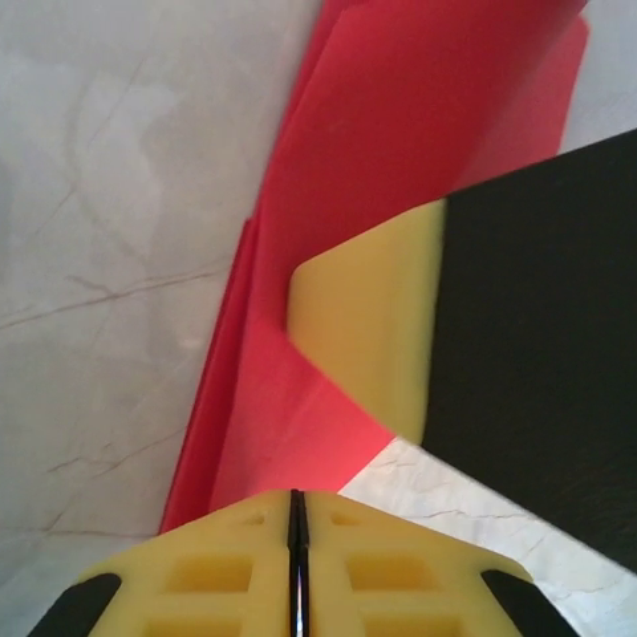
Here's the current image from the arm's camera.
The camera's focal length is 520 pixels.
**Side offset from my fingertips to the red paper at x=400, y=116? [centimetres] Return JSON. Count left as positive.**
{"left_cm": -2.2}

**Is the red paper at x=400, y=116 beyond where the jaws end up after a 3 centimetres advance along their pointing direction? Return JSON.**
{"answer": true}

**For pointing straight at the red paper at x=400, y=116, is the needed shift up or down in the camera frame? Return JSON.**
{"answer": "up"}

